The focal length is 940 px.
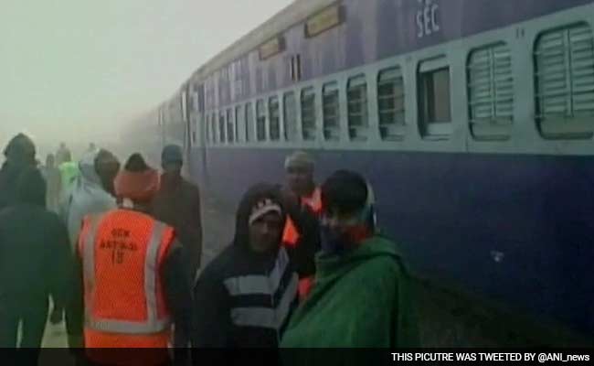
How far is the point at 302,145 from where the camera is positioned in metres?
11.4

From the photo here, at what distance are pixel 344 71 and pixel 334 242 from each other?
680cm

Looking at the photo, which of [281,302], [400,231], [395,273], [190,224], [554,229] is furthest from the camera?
[400,231]

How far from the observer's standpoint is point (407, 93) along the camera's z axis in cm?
771

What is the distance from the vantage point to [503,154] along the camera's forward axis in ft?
19.8

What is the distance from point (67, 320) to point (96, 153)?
2.24 meters

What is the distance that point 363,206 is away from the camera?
297 cm

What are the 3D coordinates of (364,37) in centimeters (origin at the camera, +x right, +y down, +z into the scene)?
(63, -137, 883)

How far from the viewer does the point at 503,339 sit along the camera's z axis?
707cm

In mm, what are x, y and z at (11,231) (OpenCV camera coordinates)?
(-1587, 267, 5234)

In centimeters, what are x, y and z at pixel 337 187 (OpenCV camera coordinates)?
(13, 1, 297)

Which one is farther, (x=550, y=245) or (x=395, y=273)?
(x=550, y=245)

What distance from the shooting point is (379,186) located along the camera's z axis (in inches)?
340

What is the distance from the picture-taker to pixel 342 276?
2.73 metres

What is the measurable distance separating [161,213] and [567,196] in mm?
2792

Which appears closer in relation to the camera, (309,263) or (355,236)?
(355,236)

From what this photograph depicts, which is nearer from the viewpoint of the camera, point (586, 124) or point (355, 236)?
point (355, 236)

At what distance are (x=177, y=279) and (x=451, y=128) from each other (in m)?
3.55

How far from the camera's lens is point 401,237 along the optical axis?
825cm

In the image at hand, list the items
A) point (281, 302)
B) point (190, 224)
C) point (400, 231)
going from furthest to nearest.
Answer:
point (400, 231) → point (190, 224) → point (281, 302)

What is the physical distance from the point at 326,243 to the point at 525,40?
3222 millimetres

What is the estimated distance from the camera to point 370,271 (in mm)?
2664

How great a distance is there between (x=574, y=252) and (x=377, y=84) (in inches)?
143
